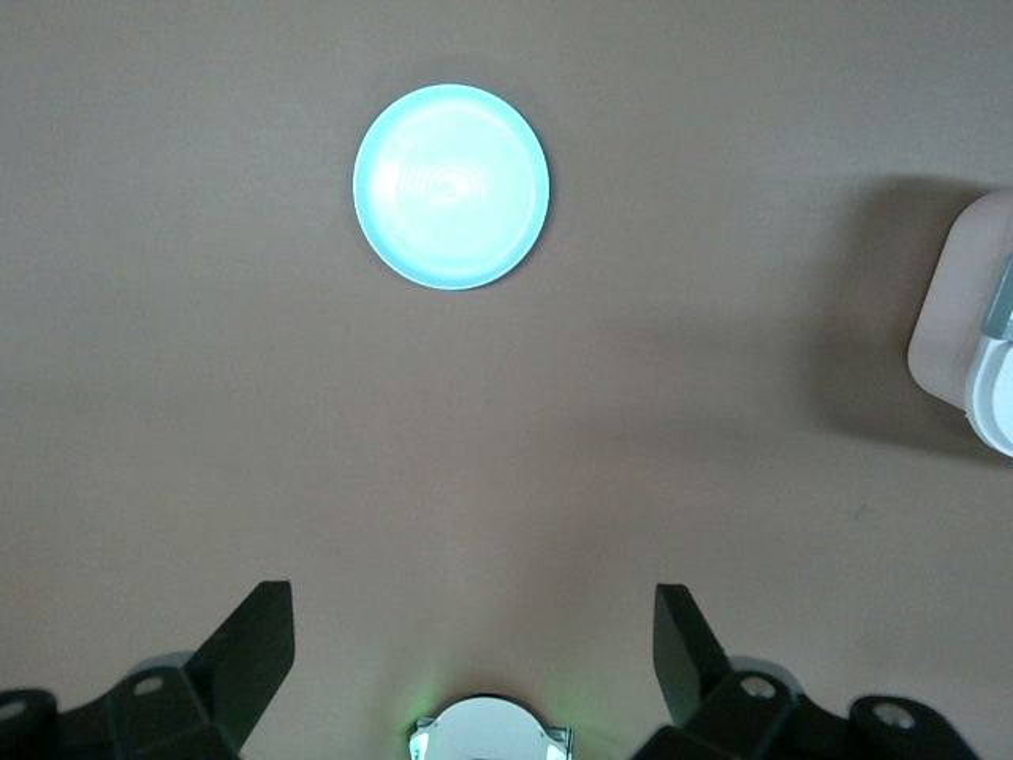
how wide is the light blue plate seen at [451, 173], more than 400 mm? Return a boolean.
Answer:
False
